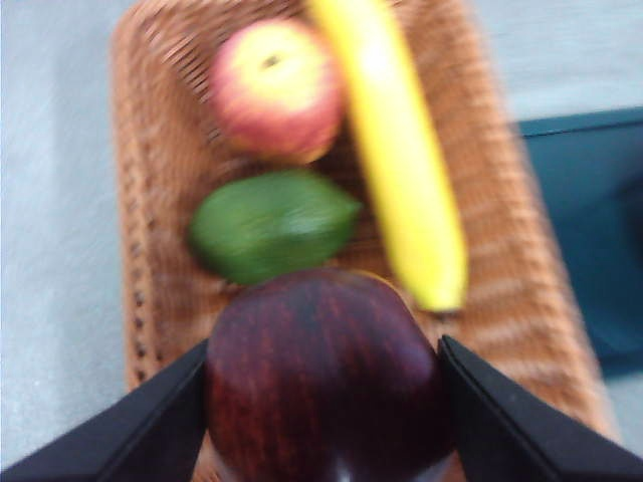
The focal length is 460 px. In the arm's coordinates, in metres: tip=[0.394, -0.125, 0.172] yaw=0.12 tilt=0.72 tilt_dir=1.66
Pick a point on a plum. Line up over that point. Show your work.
Plum: at (328, 378)
Going straight down, the gripper lands at: (332, 351)
Error right in the picture ≈ -0.002 m
Error up in the picture ≈ -0.009 m
Picture right, in the arm's axes = (cos(yaw), sin(yaw)) = (cos(0.12), sin(0.12)) = (0.993, 0.120)
Picture up, in the arm's axes = (-sin(yaw), cos(yaw)) = (-0.120, 0.993)
Move = error right × picture right + error up × picture up = -0.002 × (0.993, 0.120) + (-0.009) × (-0.120, 0.993) = (-0.001, -0.009) m
Target = tip + move = (0.394, -0.125) + (-0.001, -0.009) = (0.393, -0.134) m
Distance to move = √((-0.001)² + (-0.009)²) = 0.009 m
Lined up before moving (within 0.02 m)? 0.009 < 0.02, so yes
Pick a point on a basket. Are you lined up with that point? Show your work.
Basket: at (151, 201)
Going straight down, the gripper lands at: (332, 351)
Error right in the picture ≈ -0.086 m
Error up in the picture ≈ 0.082 m
Picture right, in the arm's axes = (cos(yaw), sin(yaw)) = (cos(0.12), sin(0.12)) = (0.993, 0.120)
Picture up, in the arm's axes = (-sin(yaw), cos(yaw)) = (-0.120, 0.993)
Move = error right × picture right + error up × picture up = -0.086 × (0.993, 0.120) + 0.082 × (-0.120, 0.993) = (-0.095, 0.071) m
Target = tip + move = (0.394, -0.125) + (-0.095, 0.071) = (0.299, -0.054) m
Distance to move = √((-0.095)² + 0.071²) = 0.119 m
Lined up (within 0.02 m)? 0.119 ≥ 0.02, so no
